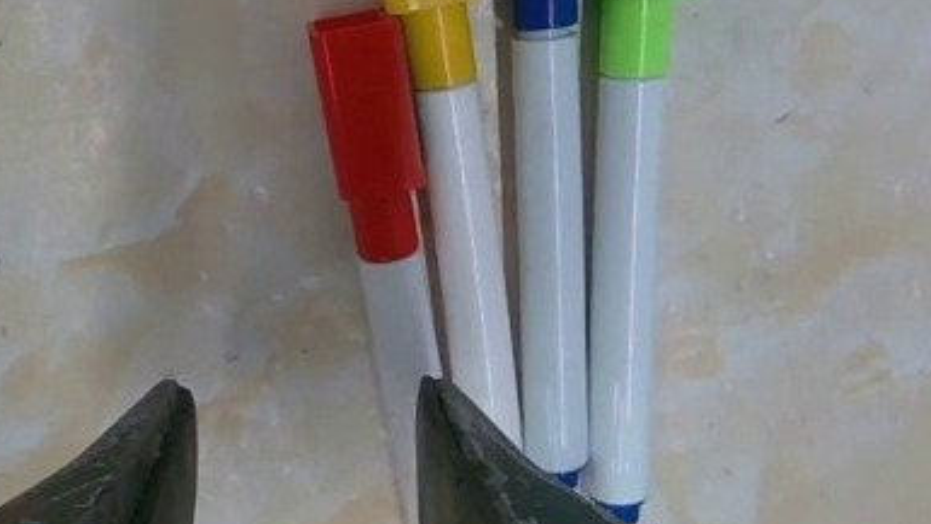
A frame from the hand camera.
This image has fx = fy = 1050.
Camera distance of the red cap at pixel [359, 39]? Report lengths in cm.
The camera sees the red cap at pixel [359, 39] at a depth of 13.6 cm.

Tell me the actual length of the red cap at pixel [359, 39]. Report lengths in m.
The longest visible dimension of the red cap at pixel [359, 39] is 0.036 m.

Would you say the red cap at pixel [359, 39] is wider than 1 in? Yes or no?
No.

